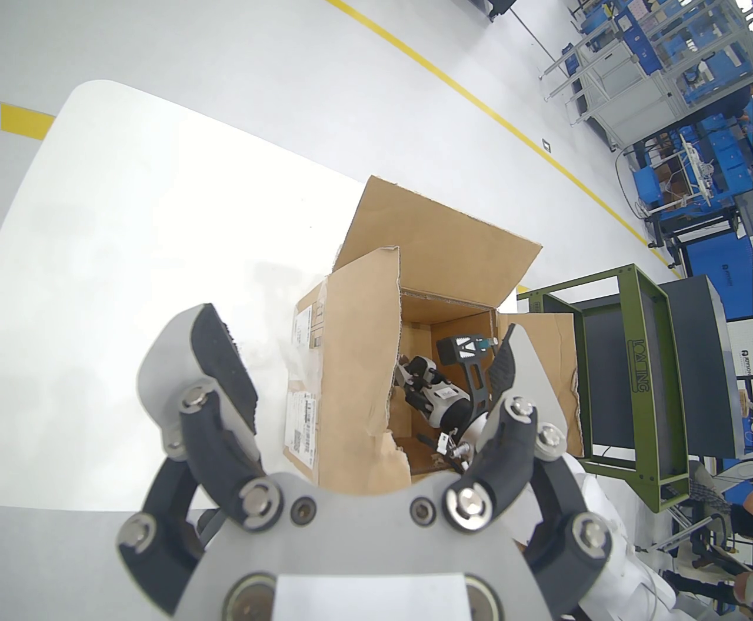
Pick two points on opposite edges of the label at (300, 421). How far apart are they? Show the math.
True size ≈ 8.4 cm
Endpoints: (299, 459), (301, 391)
Apparent size = √((301 - 299)² + (459 - 391)²) = 68 px
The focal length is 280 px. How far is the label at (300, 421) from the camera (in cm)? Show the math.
Depth = focal length · true size / apparent size = 280 · 8.4 / 68 = 34.6 cm
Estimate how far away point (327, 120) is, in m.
1.34
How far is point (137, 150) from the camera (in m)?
0.40
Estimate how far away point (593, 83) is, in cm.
273.6
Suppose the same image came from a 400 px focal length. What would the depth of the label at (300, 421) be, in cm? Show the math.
Depth = focal length · true size / apparent size = 400 · 8.4 / 68 = 49.4 cm
